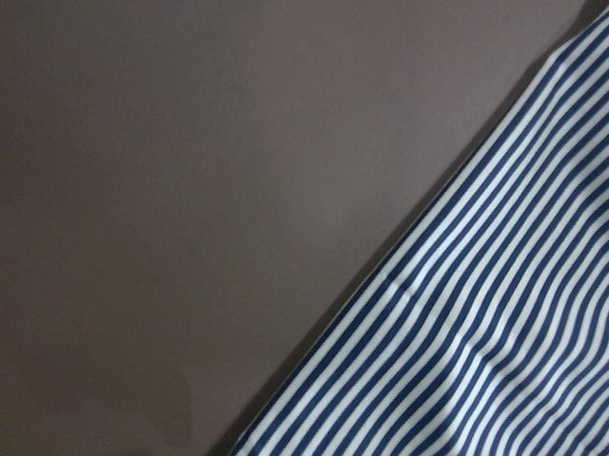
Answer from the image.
Query: Need depth of pixel (577,348) from the camera. Report lengths in cm.
Result: 18.4
Query: What's the as-the-crow-flies distance from pixel (302,138) to pixel (577,348) in cm?
Result: 14.3
Query: Find the distance between pixel (558,332) and pixel (180,207). Report lengths in cm.
Result: 16.1
Query: Less than 12 cm between the lens and pixel (112,415)?
Result: No.
Query: Does pixel (558,332) lie beyond 30 cm of the camera?
Result: No.
Query: Depth to pixel (302,138), please. Report lengths in cm.
Result: 17.3
Query: I want to know how far pixel (340,289) is from the camera. Report lengths in cm.
Result: 17.1
Query: Estimate the camera's range to pixel (95,414). Report lengths in cm.
Result: 15.6
